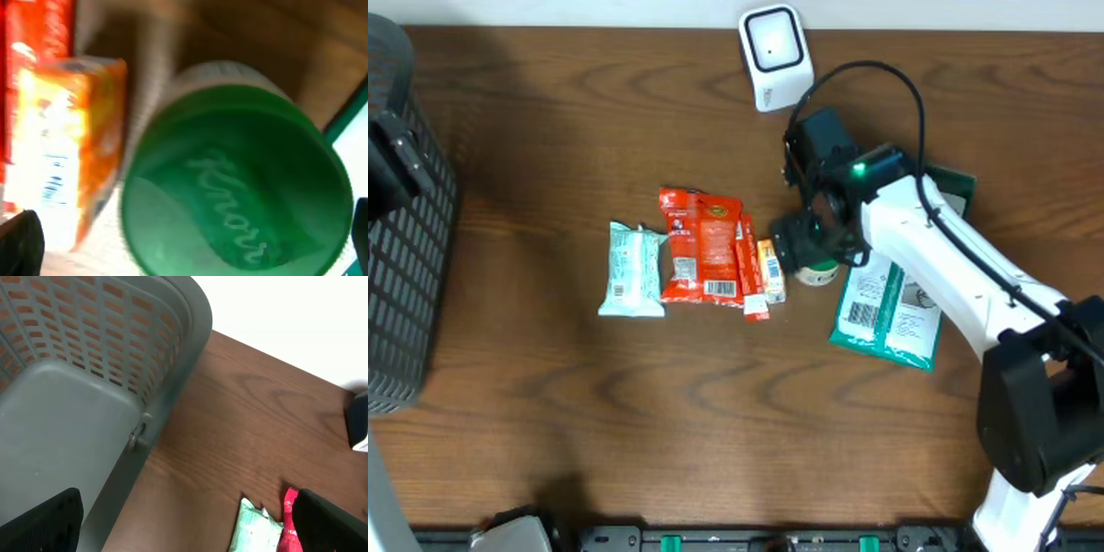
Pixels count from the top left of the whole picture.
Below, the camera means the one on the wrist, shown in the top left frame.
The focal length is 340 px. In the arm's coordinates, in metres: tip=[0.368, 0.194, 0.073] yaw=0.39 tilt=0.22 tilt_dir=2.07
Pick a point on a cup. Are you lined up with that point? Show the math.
Cup: at (235, 197)
Spot straight below the gripper: (188, 233)
Offset right in the picture ≈ 0.013 m
Offset up in the picture ≈ 0.011 m
Picture right, in the arm's axes = (cos(yaw), sin(yaw)) = (cos(0.39), sin(0.39)) = (0.925, 0.380)
Picture up, in the arm's axes = (-sin(yaw), cos(yaw)) = (-0.380, 0.925)
Move = offset right × picture right + offset up × picture up = 0.013 × (0.925, 0.380) + 0.011 × (-0.380, 0.925) = (0.008, 0.015) m
New position = tip + move = (0.368, 0.194) + (0.008, 0.015) = (0.376, 0.209) m
Length of the move = √(0.008² + 0.015²) = 0.017 m
Lined up (within 0.02 m)? 0.017 < 0.02, so yes
